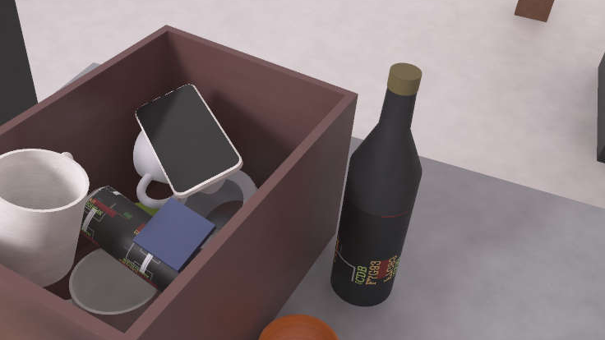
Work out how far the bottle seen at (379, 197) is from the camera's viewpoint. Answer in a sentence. The distance from the camera to the bottle seen at (379, 197) is 64.1 centimeters.
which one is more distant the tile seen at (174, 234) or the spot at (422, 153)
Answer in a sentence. For the tile seen at (174, 234) versus the spot at (422, 153), the deeper object is the spot at (422, 153).
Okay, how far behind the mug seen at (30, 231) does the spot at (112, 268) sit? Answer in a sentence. The distance from the camera to the spot at (112, 268) minus the distance to the mug seen at (30, 231) comes out to 14.8 centimeters.
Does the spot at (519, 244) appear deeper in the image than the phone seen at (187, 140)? Yes
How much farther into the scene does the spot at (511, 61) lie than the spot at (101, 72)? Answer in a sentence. With the spot at (101, 72) set to zero depth, the spot at (511, 61) sits at 194.6 centimeters.
